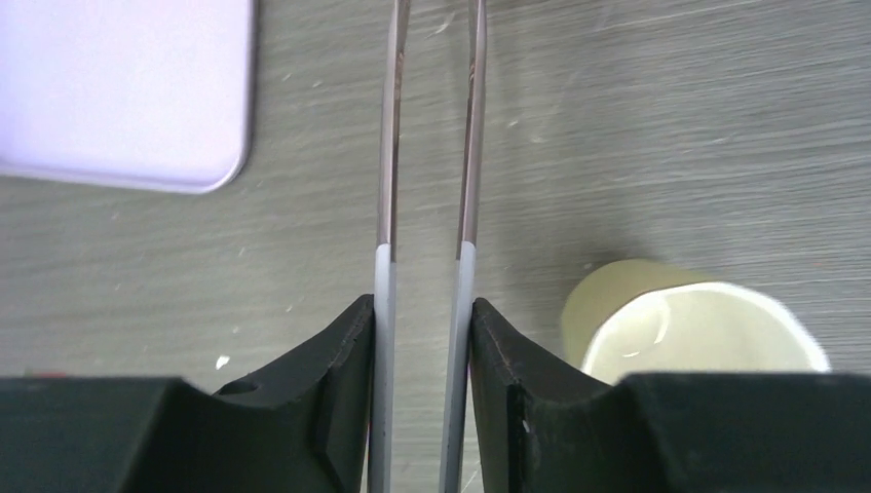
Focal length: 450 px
Q1. What left-right shift would put the TCP in line with the lilac tray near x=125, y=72 in inches? A rough figure will do.
A1. 8 inches left

Q2. Identify whether the tweezers is left or right of the gripper in the image.
A2. right

Q3. Estimate depth: the tweezers. In inches, please. A rough figure will do.
A3. 5 inches

Q4. If we only count the gripper's forward direction, how far is the lilac tray from the fingertips in inches? A rough figure will do.
A4. 8 inches

